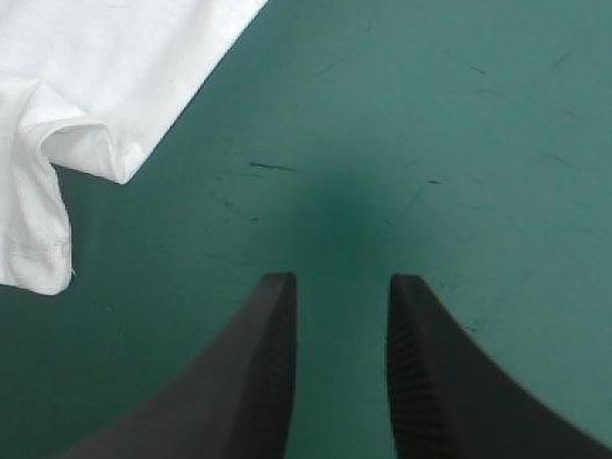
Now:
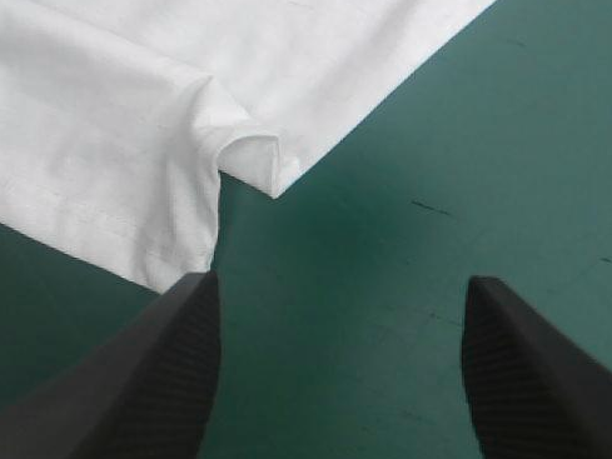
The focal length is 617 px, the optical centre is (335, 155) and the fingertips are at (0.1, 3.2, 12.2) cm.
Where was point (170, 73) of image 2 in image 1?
[1, 85]
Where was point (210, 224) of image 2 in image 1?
[58, 215]
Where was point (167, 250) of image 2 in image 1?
[26, 248]
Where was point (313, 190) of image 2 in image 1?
[162, 170]
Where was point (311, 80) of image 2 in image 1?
[138, 71]
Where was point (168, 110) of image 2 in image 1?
[7, 121]
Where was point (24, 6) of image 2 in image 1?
out of view
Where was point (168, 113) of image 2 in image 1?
[8, 123]
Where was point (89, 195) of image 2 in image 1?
out of view
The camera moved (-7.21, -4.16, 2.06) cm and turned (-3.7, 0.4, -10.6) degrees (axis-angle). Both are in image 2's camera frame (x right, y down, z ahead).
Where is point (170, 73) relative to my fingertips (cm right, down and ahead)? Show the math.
Match in image 1: (1, 85)
Lens distortion: small
Without the rotation = (1, 85) rotated by (3.7, -0.4, 10.6) degrees = (14, -18)
Shift in x = 14 - 170 = -156 px
Pixels from centre = 14 - 335 = -321 px
Depth = (focal length * move right - pixels from centre * move ahead) / shift = (617 * (-7.21) - (-321) * 2.06) / (-156) = (-4448.57 - (-661.26)) / (-156) = -3787.31 / (-156) = 24.3 cm
Right of the camera = (x - centre x) * depth / focal length = (170 - 335) * 24.3 / 617 = -6.5 cm
Down from the camera = (y - centre y) * depth / focal length = (73 - 155) * 24.3 / 617 = -3.2 cm
Offset = (right, down, depth) - fingertips = (-6.5, -3.2, 24.3) - (0.1, 3.2, 12.2) = (-6.6, -6.4, 12.1) cm
Between the fingers? no
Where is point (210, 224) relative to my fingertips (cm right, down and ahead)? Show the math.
Match in image 1: (58, 215)
Lens distortion: small
Without the rotation = (58, 215) rotated by (3.7, -0.4, 10.6) degrees = (51, 123)
Shift in x = 51 - 210 = -159 px
Pixels from centre = 51 - 335 = -284 px
Depth = (focal length * move right - pixels from centre * move ahead) / shift = (617 * (-7.21) - (-284) * 2.06) / (-159) = (-4448.57 - (-585.04)) / (-159) = -3863.53 / (-159) = 24.3 cm
Right of the camera = (x - centre x) * depth / focal length = (210 - 335) * 24.3 / 617 = -4.9 cm
Down from the camera = (y - centre y) * depth / focal length = (224 - 155) * 24.3 / 617 = 2.7 cm
Offset = (right, down, depth) - fingertips = (-4.9, 2.7, 24.3) - (0.1, 3.2, 12.2) = (-5.0, -0.5, 12.1) cm
Between the fingers? no
